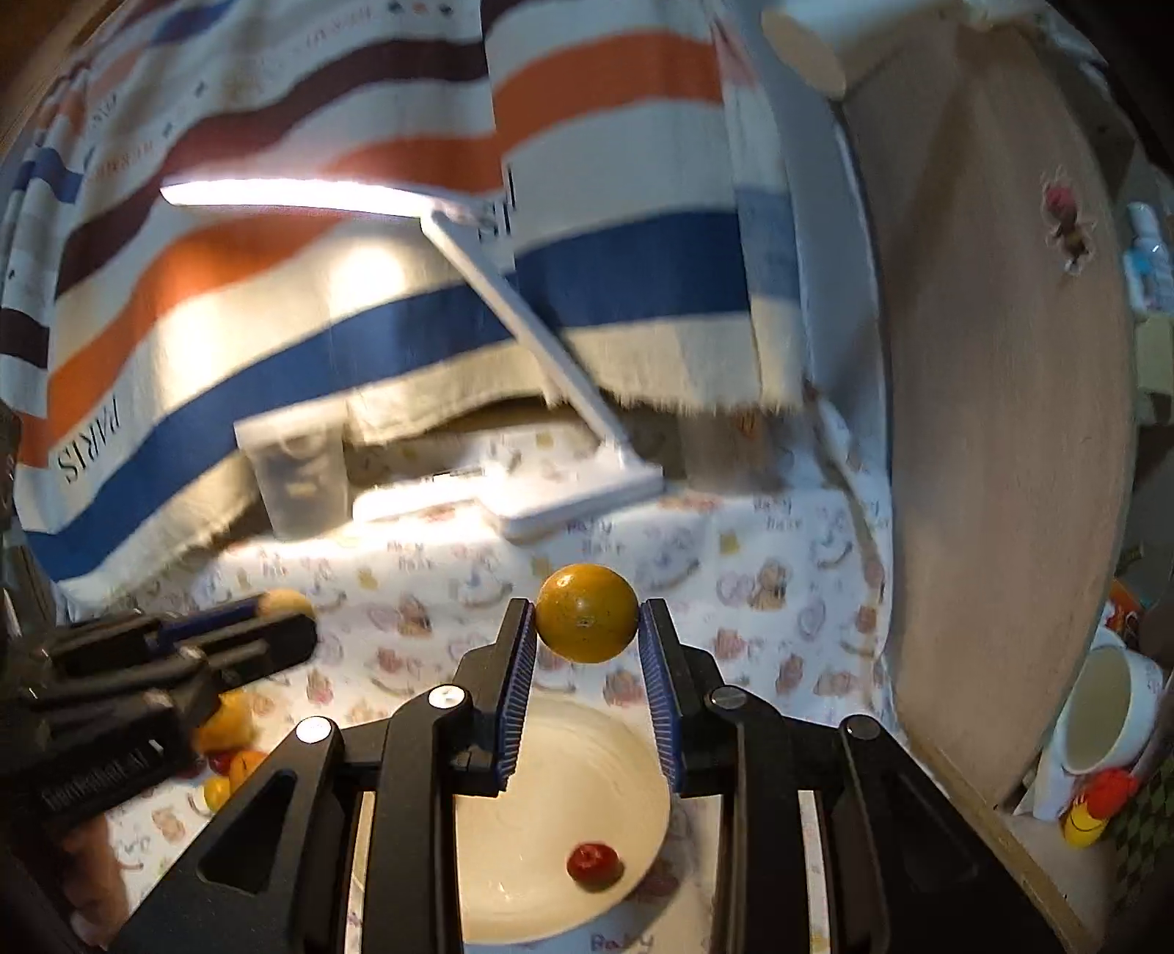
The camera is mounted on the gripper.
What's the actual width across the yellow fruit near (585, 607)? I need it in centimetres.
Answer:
2.7
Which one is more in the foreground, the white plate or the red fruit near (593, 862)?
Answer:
red fruit
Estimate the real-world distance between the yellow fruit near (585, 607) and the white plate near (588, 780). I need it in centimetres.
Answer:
19.3
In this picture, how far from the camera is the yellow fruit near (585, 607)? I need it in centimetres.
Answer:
11.2
